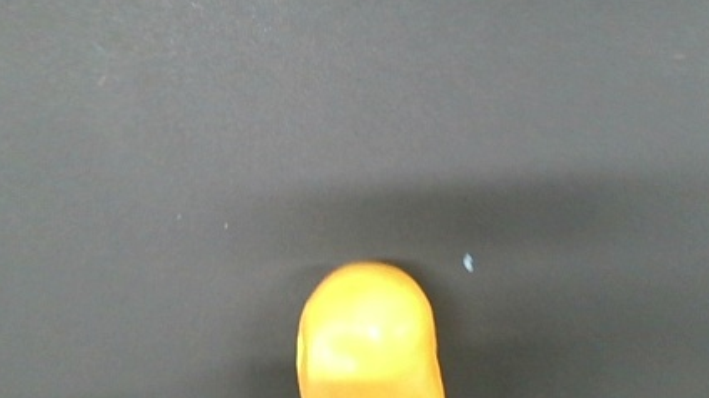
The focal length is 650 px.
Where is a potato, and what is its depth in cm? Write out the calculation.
Location: (373, 372)
Endpoints: (298, 384), (440, 364)
Size in pixels = √((440 − 298)² + (384 − 364)²) = 143 px
Real size ≈ 5.8 cm
Depth = focal length × real size / size in pixels = 650 × 5.8 / 143 = 26.4 cm
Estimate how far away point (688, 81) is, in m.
0.27
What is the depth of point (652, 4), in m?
0.26
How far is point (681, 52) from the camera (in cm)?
26.8
